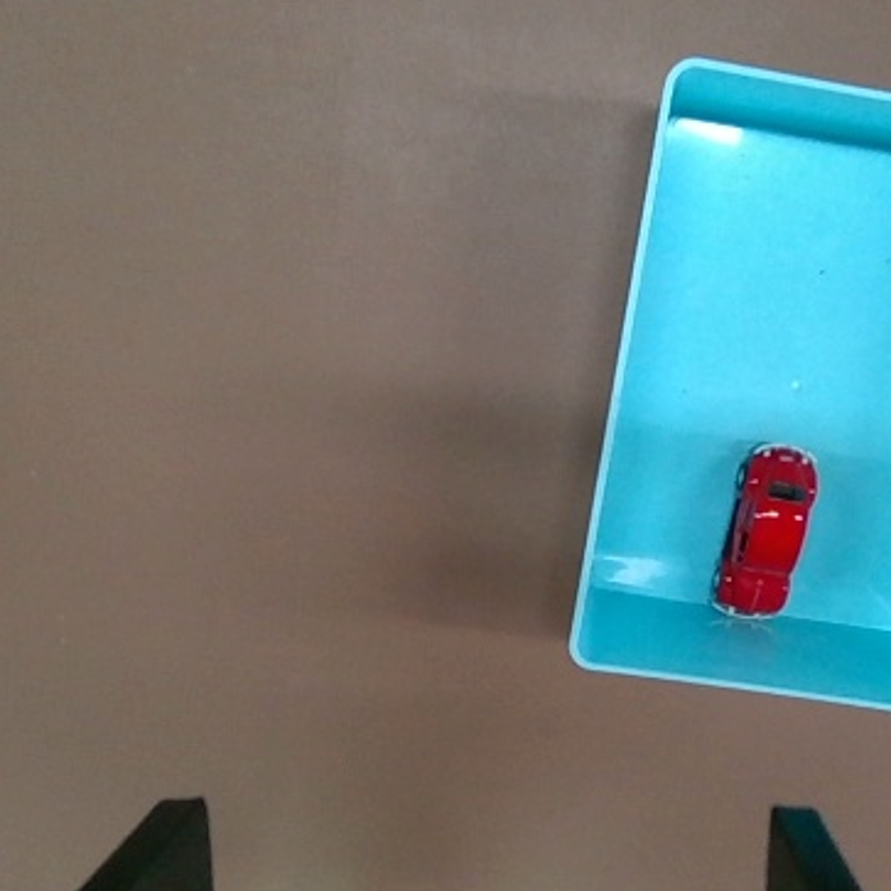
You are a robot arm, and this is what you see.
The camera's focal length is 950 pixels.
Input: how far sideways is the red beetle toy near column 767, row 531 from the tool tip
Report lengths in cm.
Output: 13.9cm to the right.
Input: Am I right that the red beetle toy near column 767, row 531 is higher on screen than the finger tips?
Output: Yes.
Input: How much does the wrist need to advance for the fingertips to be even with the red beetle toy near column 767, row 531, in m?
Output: 0.408m.
